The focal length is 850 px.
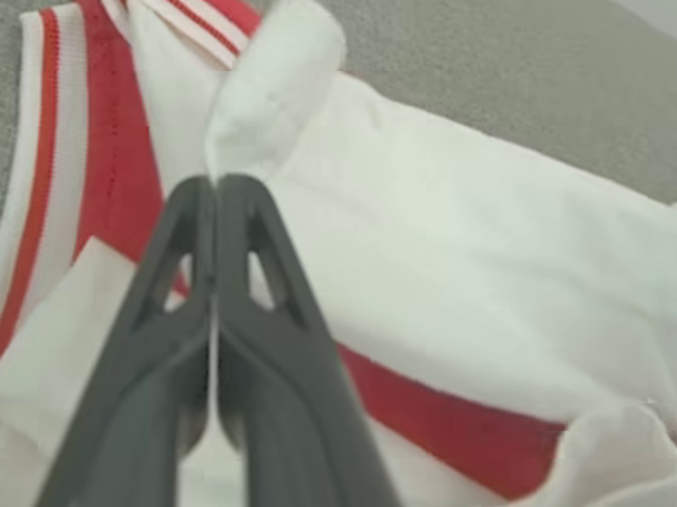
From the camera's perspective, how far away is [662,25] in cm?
68.4

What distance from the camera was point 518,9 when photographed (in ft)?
1.086

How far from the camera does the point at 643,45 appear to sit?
398 millimetres

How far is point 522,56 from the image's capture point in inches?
11.90
